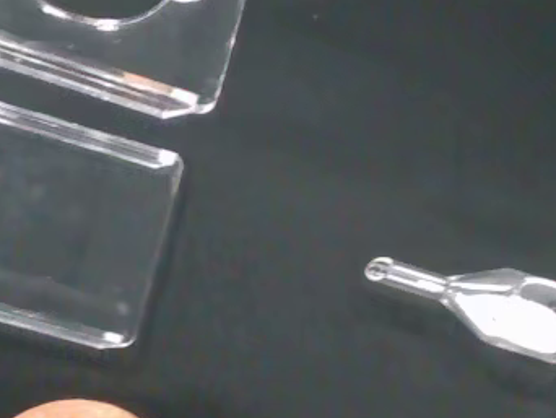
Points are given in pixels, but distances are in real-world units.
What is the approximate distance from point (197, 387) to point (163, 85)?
180mm

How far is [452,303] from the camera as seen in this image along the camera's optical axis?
450 mm

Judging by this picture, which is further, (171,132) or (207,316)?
(171,132)

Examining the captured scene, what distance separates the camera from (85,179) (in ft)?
1.448

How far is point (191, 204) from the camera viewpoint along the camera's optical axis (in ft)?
1.473

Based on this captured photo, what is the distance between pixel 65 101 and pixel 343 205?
138mm

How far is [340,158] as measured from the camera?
47.8 centimetres

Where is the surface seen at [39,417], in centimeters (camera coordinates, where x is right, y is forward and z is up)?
(-8.8, 36.6, -7.7)

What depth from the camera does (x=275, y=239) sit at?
45.1cm

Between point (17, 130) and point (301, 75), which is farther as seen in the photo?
point (301, 75)

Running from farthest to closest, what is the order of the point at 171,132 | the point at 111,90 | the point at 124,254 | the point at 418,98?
the point at 418,98 > the point at 171,132 > the point at 124,254 > the point at 111,90

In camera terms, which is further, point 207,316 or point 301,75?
point 301,75

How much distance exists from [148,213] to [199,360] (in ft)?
0.231

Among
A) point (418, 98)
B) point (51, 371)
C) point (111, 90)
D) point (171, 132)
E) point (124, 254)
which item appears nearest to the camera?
point (111, 90)

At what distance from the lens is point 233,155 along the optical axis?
0.465 metres

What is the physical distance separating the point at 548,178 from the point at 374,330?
13.1 cm

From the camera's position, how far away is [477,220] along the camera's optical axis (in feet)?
1.575

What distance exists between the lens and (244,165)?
46.5 centimetres

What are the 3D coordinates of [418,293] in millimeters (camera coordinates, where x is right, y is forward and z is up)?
(64, 454, -39)

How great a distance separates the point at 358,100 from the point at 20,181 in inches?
6.70

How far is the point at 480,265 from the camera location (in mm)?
469

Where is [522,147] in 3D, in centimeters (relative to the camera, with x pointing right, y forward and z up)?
(12.4, 50.6, 3.1)
